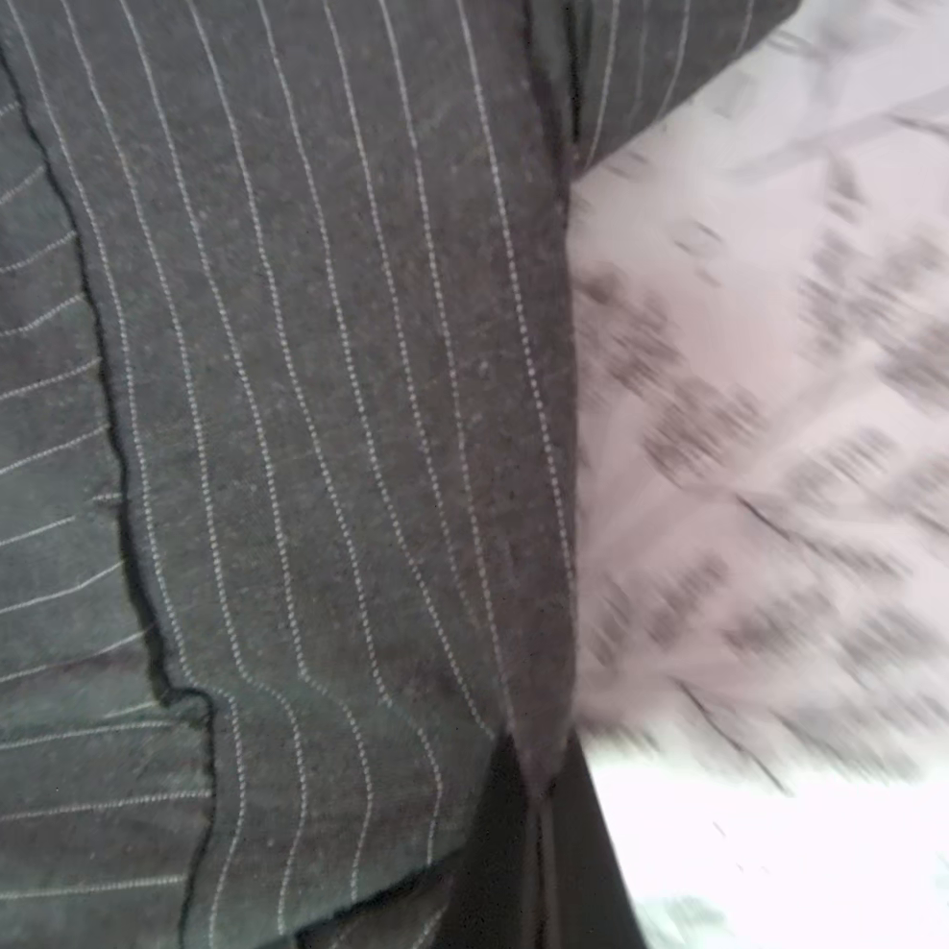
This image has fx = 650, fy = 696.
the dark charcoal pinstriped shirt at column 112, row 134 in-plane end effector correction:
Left 71 millimetres / up 75 millimetres
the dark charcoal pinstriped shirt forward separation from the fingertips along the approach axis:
56 millimetres
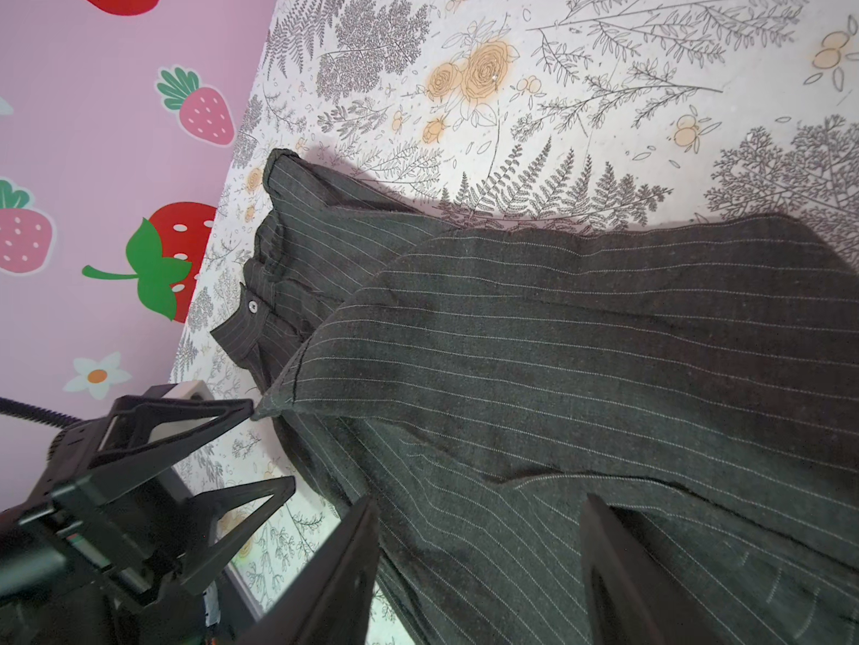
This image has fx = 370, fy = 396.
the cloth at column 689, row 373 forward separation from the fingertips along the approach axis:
71 millimetres
